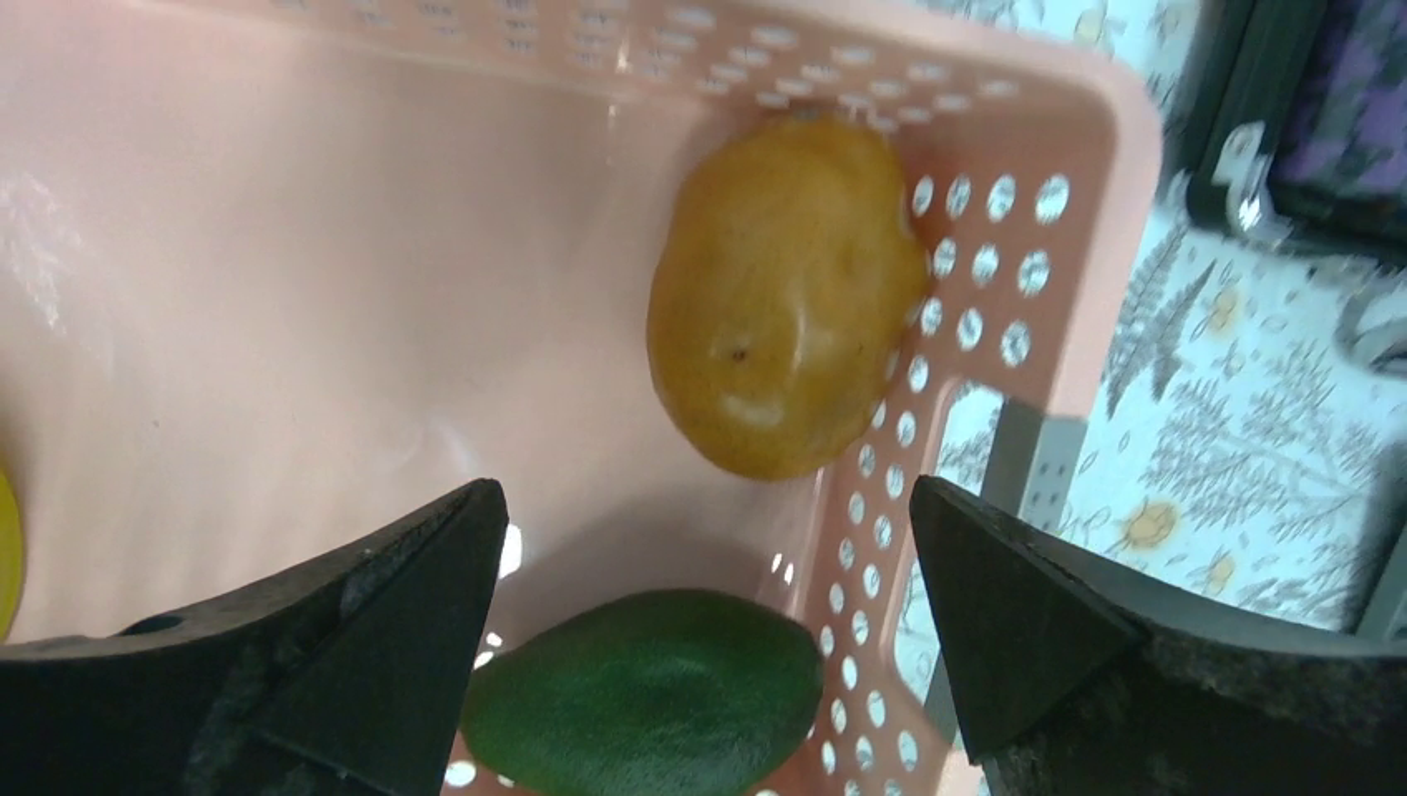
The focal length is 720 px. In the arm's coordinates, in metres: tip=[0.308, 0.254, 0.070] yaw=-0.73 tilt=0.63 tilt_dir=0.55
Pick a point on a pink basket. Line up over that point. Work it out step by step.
Pink basket: pixel (339, 189)
Where the gripper would land: (683, 448)
Error right in the picture: about -0.079 m
Error up in the picture: about 0.062 m
Picture right, in the arm's axes = (cos(yaw), sin(yaw)) = (cos(-0.73), sin(-0.73)) = (0.745, -0.667)
Picture up, in the arm's axes = (-sin(yaw), cos(yaw)) = (0.667, 0.745)
Move = error right * picture right + error up * picture up = -0.079 * (0.745, -0.667) + 0.062 * (0.667, 0.745) = (-0.018, 0.099) m
Goal = tip + move = (0.308, 0.254) + (-0.018, 0.099) = (0.290, 0.353) m
Length of the move = sqrt((-0.018)^2 + 0.099^2) = 0.101 m
Already lined up (within 0.02 m)? 0.101 >= 0.02, so no
